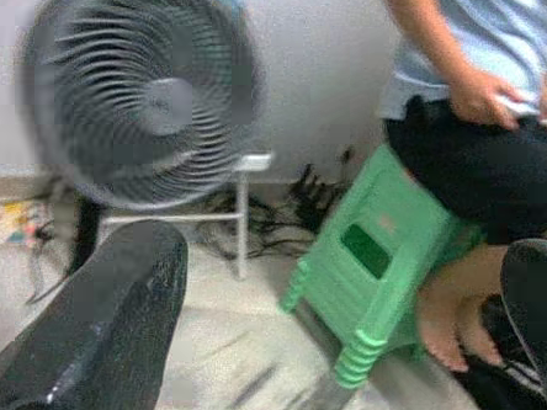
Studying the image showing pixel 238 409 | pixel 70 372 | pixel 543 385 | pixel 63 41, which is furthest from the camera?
pixel 238 409

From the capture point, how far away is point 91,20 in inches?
18.59

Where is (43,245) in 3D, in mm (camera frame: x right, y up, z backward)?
(-550, -99, -1251)

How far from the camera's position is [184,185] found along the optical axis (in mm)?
588

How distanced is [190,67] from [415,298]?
80.6cm

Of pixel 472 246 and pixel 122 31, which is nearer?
pixel 122 31

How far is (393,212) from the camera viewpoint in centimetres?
112.5

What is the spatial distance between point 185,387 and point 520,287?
3.436ft

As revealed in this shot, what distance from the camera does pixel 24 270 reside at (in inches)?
46.15

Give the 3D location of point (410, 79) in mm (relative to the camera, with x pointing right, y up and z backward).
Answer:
(287, 262, -1037)

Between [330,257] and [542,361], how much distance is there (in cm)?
116.6

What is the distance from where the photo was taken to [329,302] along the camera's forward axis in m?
1.24

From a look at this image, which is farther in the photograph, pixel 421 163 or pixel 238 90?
pixel 421 163

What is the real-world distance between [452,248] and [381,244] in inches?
6.35

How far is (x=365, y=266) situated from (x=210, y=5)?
0.80 metres

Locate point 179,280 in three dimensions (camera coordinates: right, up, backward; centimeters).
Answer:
(-1.7, -1.4, -9.5)

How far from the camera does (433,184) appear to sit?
1.01m

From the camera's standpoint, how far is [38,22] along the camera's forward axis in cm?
46.7

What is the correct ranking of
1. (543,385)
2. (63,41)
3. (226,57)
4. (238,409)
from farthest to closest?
(238,409) > (226,57) > (63,41) > (543,385)

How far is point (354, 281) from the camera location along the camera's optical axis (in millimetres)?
1182

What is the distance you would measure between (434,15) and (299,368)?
83.1cm

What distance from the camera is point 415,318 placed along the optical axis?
1189mm

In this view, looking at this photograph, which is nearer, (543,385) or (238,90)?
(543,385)
